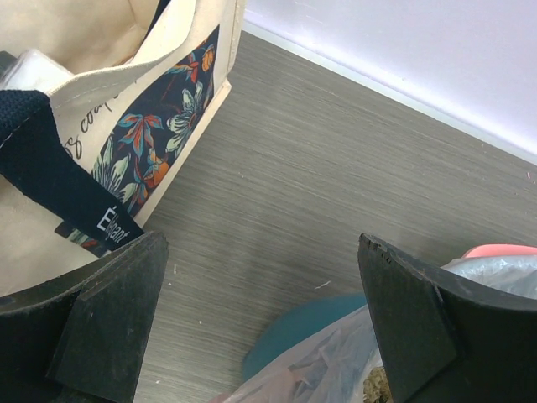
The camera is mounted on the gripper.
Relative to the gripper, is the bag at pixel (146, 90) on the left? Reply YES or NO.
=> YES
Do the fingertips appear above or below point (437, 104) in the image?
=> below
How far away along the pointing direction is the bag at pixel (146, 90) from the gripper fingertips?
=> 16.1 centimetres
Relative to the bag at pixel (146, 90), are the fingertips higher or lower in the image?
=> lower
